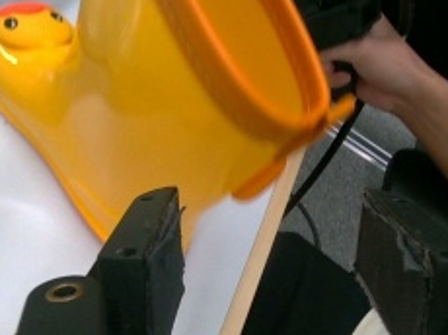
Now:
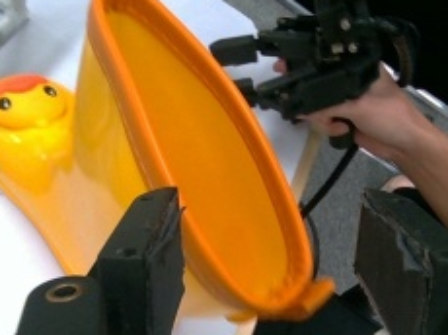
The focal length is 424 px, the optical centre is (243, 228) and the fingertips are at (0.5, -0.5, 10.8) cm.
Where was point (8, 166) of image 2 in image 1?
[13, 88]
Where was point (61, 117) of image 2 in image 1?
[67, 43]
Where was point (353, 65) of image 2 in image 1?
[355, 0]
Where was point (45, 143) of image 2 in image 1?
[52, 65]
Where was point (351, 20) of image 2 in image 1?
out of view
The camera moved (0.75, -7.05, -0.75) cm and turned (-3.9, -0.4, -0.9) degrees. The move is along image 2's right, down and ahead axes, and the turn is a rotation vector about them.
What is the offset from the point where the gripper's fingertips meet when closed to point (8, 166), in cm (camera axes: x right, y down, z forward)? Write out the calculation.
In image 1: (13, 88)
Lens distortion: small
With the camera's turn undone = (13, 88) rotated by (3.9, 0.4, 0.9) degrees = (13, 52)
Parallax in y = 52 - 166 = -114 px
Pixels from centre = 52 - 228 = -176 px
Depth = (focal length * move down - pixels from centre * move ahead) / parallax = (424 * (-7.05) - (-176) * (-0.75)) / (-114) = (-2989.2 - 132) / (-114) = -3121.2 / (-114) = 27.4 cm
Right of the camera = (x - centre x) * depth / focal length = (8 - 243) * 27.4 / 424 = -15.2 cm
Down from the camera = (y - centre y) * depth / focal length = (166 - 228) * 27.4 / 424 = -4.0 cm
Offset = (right, down, depth) - fingertips = (-15.2, -4.0, 27.4) - (0.5, -0.5, 10.8) = (-15.7, -3.5, 16.6) cm
If I closed now, would that point be between the fingertips? no
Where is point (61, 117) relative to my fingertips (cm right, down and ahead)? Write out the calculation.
In image 1: (67, 43)
Lens distortion: small
With the camera's turn undone = (67, 43) rotated by (3.9, 0.4, 0.9) degrees = (68, 5)
Parallax in y = 5 - 117 = -112 px
Pixels from centre = 5 - 228 = -223 px
Depth = (focal length * move down - pixels from centre * move ahead) / parallax = (424 * (-7.05) - (-223) * (-0.75)) / (-112) = (-2989.2 - 167.25) / (-112) = -3156.45 / (-112) = 28.2 cm
Right of the camera = (x - centre x) * depth / focal length = (61 - 243) * 28.2 / 424 = -12.1 cm
Down from the camera = (y - centre y) * depth / focal length = (117 - 228) * 28.2 / 424 = -7.4 cm
Offset = (right, down, depth) - fingertips = (-12.1, -7.4, 28.2) - (0.5, -0.5, 10.8) = (-12.6, -6.9, 17.4) cm
If I closed now, would that point be between the fingertips? no
